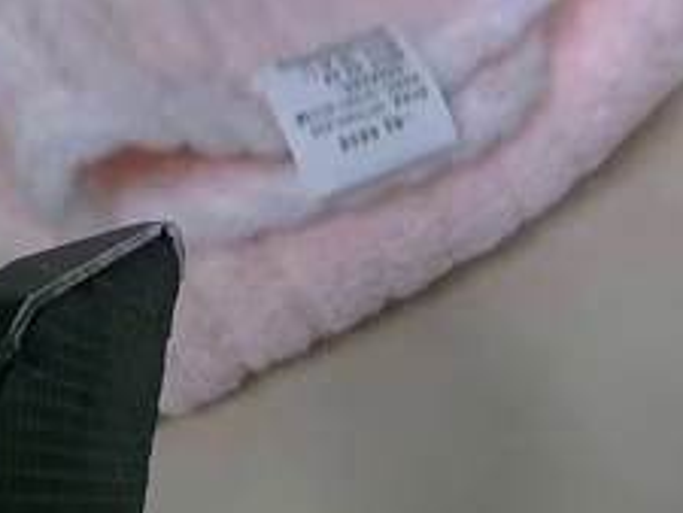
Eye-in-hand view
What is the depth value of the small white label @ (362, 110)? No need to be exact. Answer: 18 cm
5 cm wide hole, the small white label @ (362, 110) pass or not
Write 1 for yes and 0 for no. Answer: 1
